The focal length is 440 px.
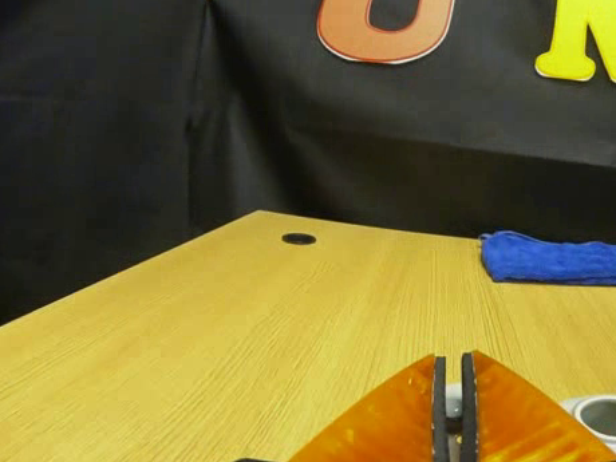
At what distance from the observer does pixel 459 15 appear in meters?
0.687

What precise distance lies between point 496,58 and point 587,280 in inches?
19.11

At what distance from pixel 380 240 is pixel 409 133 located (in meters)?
0.233

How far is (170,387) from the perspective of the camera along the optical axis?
284 mm

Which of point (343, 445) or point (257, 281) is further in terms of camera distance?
point (257, 281)

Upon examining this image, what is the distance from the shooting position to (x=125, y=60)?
734mm

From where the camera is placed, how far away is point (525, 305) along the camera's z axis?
0.443 m

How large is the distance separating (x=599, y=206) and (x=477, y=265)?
0.952ft

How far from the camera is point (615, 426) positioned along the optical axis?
16.4 centimetres

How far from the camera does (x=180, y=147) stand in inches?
35.74

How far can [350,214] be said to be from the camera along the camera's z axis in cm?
84.6

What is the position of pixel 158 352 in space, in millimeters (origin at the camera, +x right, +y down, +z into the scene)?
(-130, 113, 329)

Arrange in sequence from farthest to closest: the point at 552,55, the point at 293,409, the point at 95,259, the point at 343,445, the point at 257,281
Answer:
1. the point at 95,259
2. the point at 552,55
3. the point at 257,281
4. the point at 293,409
5. the point at 343,445

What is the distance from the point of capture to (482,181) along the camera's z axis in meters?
0.713

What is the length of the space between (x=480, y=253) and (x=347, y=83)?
0.446 m

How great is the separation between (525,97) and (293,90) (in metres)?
0.455

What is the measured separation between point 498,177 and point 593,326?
40.0 centimetres

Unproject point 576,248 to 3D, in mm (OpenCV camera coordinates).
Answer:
(421, 41, 584)

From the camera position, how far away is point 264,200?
3.065 ft

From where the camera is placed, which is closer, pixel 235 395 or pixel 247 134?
pixel 235 395

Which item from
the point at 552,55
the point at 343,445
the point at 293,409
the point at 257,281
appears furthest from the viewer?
the point at 552,55

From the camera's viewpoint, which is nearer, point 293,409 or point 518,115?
point 293,409

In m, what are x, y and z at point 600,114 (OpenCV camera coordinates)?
(0.505, -0.233, 0.596)
